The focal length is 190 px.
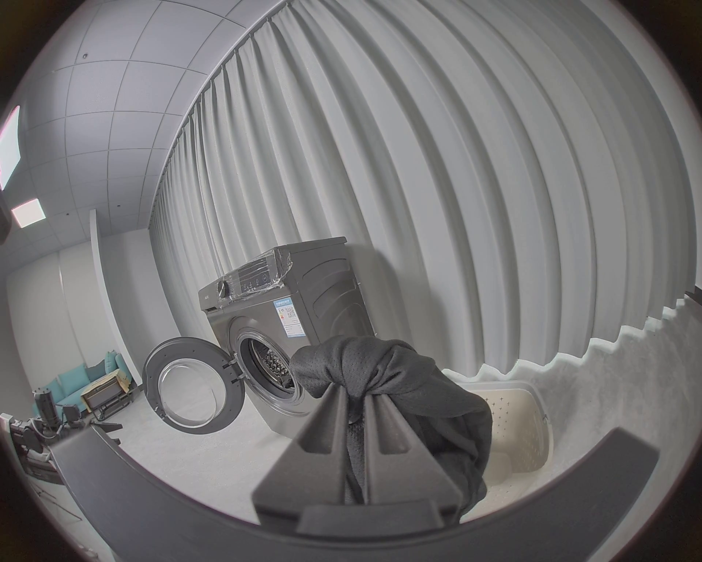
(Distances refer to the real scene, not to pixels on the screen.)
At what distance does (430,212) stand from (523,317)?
0.618 m

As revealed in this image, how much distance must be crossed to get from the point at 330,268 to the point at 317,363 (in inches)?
22.68

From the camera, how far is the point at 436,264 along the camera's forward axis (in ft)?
2.592

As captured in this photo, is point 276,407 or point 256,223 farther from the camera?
point 256,223

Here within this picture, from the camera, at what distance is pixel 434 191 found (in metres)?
0.660

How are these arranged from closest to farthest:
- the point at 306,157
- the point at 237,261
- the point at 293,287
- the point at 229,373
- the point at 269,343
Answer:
the point at 293,287, the point at 269,343, the point at 229,373, the point at 306,157, the point at 237,261

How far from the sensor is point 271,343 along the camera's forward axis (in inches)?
22.65

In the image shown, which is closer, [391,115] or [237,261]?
[391,115]

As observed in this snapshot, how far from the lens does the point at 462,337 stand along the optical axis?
2.582ft

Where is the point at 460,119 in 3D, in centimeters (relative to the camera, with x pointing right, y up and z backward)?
(41.4, 61.7, -52.7)

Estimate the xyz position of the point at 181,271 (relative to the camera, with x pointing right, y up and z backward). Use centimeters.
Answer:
(-243.9, 12.1, -214.6)

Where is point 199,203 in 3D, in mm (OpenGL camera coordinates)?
(-1451, 733, -1431)

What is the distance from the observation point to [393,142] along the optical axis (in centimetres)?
70.1

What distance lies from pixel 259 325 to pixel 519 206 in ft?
3.382

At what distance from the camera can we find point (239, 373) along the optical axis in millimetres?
714

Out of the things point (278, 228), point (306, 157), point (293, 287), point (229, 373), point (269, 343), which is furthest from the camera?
point (278, 228)

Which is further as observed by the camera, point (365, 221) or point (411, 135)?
point (365, 221)

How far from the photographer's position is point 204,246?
60.04 inches

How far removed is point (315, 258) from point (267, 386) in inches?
23.86

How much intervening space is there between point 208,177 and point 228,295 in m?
1.413

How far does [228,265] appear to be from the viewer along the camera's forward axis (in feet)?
4.644

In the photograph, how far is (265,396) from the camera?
71.7 centimetres

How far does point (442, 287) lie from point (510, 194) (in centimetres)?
47.9
